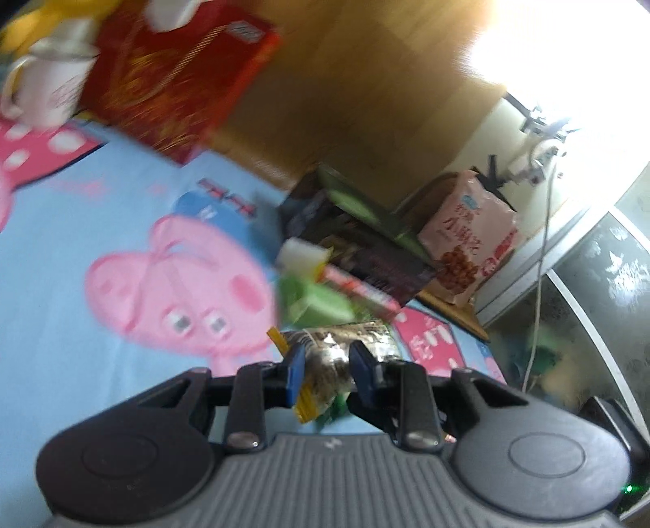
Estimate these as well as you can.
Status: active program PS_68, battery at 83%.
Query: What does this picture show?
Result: A black two-fingered gripper is at a shiny packet over a blue cartoon-printed cloth, with a mug, a red gift bag, a dark box and a snack bag around it.
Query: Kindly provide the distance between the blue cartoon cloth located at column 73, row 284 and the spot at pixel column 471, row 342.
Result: ~622 mm.
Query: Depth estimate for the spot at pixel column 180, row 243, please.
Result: ~227 mm.
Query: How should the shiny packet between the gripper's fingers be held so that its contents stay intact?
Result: Gently, without squeezing hard
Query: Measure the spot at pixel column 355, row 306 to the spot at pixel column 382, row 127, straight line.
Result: ~301 mm.
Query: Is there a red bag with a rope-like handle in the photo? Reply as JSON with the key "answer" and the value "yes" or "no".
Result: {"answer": "yes"}
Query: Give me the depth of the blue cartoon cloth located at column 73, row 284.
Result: ~135 mm.
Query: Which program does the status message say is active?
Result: The active program is PS_68.
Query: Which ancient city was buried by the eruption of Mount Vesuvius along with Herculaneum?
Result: Pompeii
